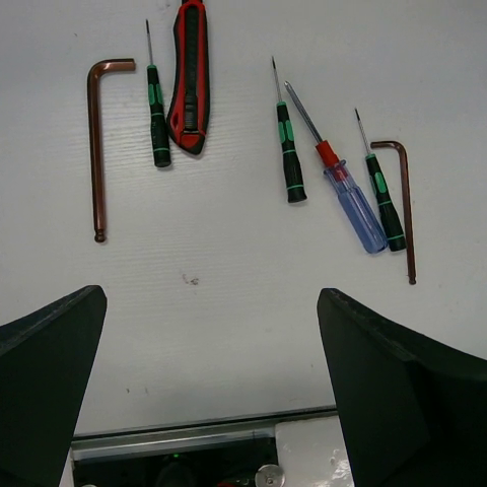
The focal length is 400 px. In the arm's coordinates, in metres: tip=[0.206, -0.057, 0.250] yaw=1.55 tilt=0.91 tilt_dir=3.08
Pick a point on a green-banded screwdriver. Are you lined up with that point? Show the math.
Green-banded screwdriver: at (158, 122)
Going straight down, the gripper lands at: (207, 274)
Gap right in the picture: about -0.048 m
Gap up in the picture: about 0.144 m
Picture right, in the arm's axes = (cos(yaw), sin(yaw)) = (cos(1.55), sin(1.55)) = (0.021, 1.000)
Picture up, in the arm's axes = (-sin(yaw), cos(yaw)) = (-1.000, 0.021)
Move = gap right * picture right + gap up * picture up = -0.048 * (0.021, 1.000) + 0.144 * (-1.000, 0.021) = (-0.145, -0.045) m
Target = tip + move = (0.206, -0.057) + (-0.145, -0.045) = (0.061, -0.102) m
Distance to move = sqrt((-0.145)^2 + (-0.045)^2) = 0.152 m
Lined up (within 0.02 m)? 0.152 >= 0.02, so no
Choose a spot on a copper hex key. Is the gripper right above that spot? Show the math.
Copper hex key: at (106, 66)
Going straight down, the gripper lands at: (207, 274)
Gap right in the picture: about -0.101 m
Gap up in the picture: about 0.201 m
Picture right, in the arm's axes = (cos(yaw), sin(yaw)) = (cos(1.55), sin(1.55)) = (0.021, 1.000)
Picture up, in the arm's axes = (-sin(yaw), cos(yaw)) = (-1.000, 0.021)
Move = gap right * picture right + gap up * picture up = -0.101 * (0.021, 1.000) + 0.201 * (-1.000, 0.021) = (-0.203, -0.097) m
Target = tip + move = (0.206, -0.057) + (-0.203, -0.097) = (0.003, -0.154) m
Distance to move = sqrt((-0.203)^2 + (-0.097)^2) = 0.225 m
Lined up (within 0.02 m)? 0.225 >= 0.02, so no
